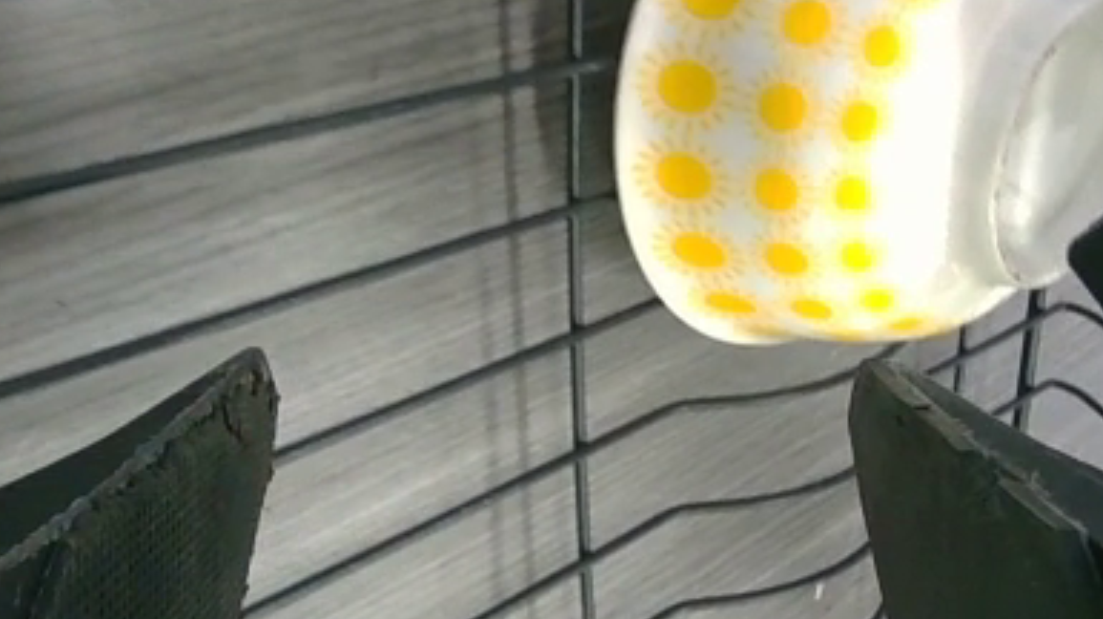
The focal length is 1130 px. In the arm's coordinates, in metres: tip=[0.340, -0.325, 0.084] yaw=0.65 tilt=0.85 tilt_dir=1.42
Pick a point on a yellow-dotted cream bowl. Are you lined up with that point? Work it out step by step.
Yellow-dotted cream bowl: at (886, 96)
Spot straight below the gripper: (334, 246)
Gap right in the picture ≈ 0.066 m
Gap up in the picture ≈ 0.029 m
Picture right, in the arm's axes = (cos(yaw), sin(yaw)) = (cos(0.65), sin(0.65)) = (0.796, 0.605)
Picture up, in the arm's axes = (-sin(yaw), cos(yaw)) = (-0.605, 0.796)
Move = gap right × picture right + gap up × picture up = 0.066 × (0.796, 0.605) + 0.029 × (-0.605, 0.796) = (0.035, 0.063) m
New position = tip + move = (0.340, -0.325) + (0.035, 0.063) = (0.375, -0.262) m
Length of the move = √(0.035² + 0.063²) = 0.072 m
Lined up (within 0.02 m)? 0.072 ≥ 0.02, so no
